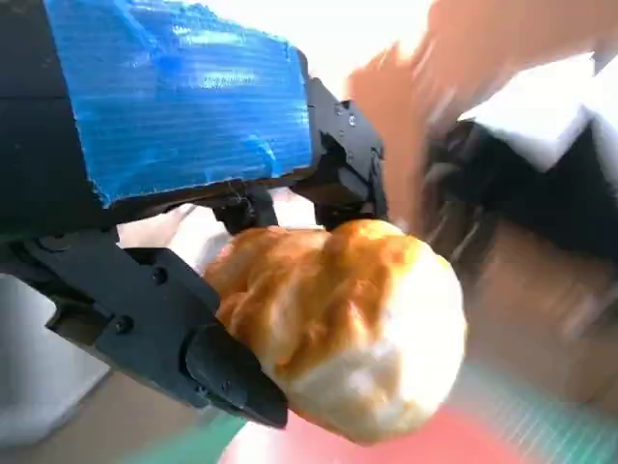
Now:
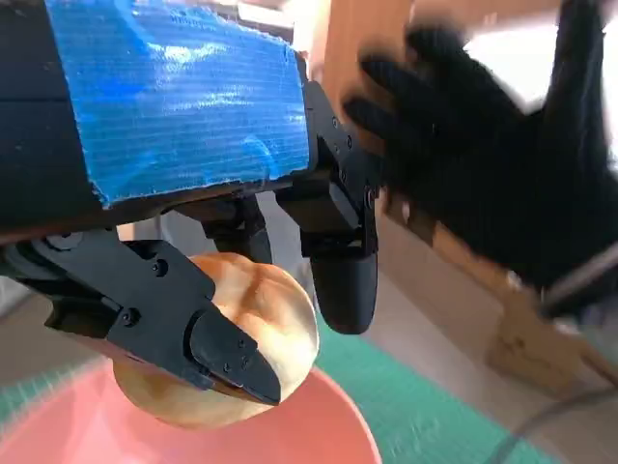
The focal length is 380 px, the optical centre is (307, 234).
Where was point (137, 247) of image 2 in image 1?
on the gripper
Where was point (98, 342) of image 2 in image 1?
on the gripper
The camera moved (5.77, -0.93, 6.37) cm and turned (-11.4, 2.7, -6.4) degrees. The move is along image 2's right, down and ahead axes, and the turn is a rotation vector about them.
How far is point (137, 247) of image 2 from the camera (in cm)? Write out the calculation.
In image 1: it moves with the camera, so can't triangulate
Estimated depth ~ 8.1 cm
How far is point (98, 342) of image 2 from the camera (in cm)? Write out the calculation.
In image 1: it moves with the camera, so can't triangulate
Estimated depth ~ 7.3 cm
